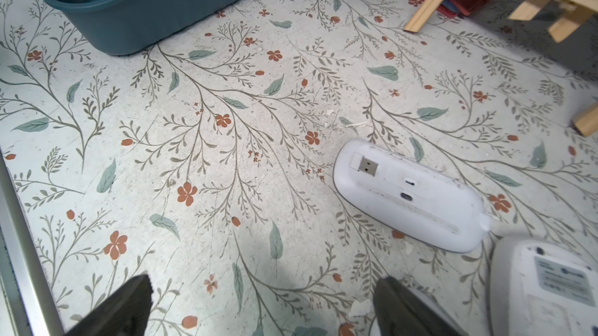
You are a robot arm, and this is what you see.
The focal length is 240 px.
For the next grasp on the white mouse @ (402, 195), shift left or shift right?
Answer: Should be right.
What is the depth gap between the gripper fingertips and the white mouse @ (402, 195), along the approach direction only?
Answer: 83 mm in the pointing direction.
